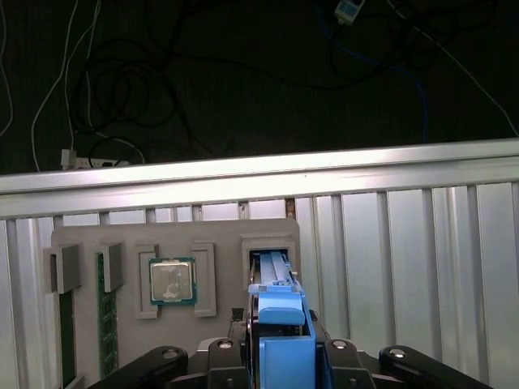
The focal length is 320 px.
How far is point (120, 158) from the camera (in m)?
1.107
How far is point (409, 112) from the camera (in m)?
1.121
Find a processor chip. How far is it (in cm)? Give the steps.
Pixel: (172, 275)
Endpoints: (172, 259), (173, 304)
Size in pixels = √((173 - 172)² + (304 - 259)²) = 45 px
True size ≈ 3.7 cm
Depth = focal length · true size / size in pixels = 320 · 3.7 / 45 = 26.3 cm
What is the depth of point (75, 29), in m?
1.108
